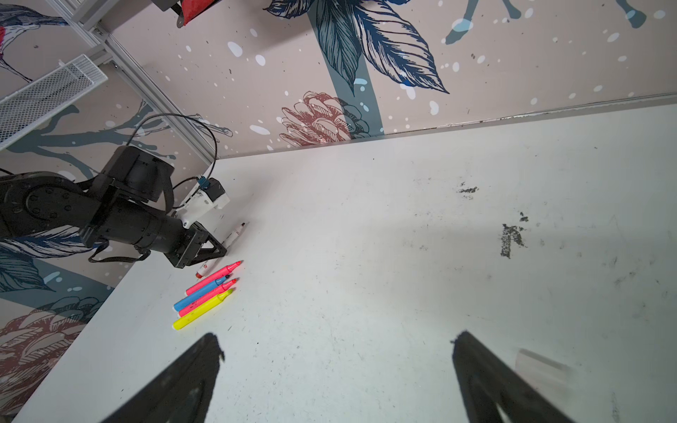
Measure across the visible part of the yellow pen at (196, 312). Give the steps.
Physical size ≈ 12.1 cm
Edge pixels: (174, 327), (234, 289)
Size in the image = sqrt((234 - 174)^2 + (327 - 289)^2) = 71 px
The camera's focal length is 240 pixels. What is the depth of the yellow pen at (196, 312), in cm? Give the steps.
Depth = focal length * physical size / size in the image = 240 * 12.1 / 71 = 40.9 cm
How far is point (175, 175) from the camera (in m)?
0.77
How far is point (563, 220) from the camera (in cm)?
29.1
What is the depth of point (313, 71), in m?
0.52
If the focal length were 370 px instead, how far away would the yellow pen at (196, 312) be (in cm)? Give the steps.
Depth = focal length * physical size / size in the image = 370 * 12.1 / 71 = 63.1 cm
